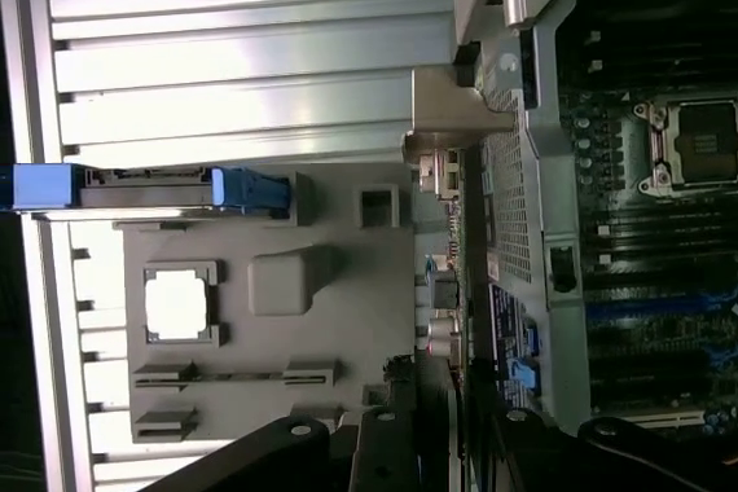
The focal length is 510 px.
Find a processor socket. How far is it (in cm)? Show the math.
Pixel: (706, 135)
Endpoints: (700, 93), (707, 192)
Size in pixels = √((707 - 700)² + (192 - 93)²) = 99 px
Real size ≈ 7.2 cm
Distance = focal length · real size / size in pixels = 510 · 7.2 / 99 = 37.1 cm
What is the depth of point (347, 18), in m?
0.383
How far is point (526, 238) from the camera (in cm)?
25.0
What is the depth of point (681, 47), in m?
0.364
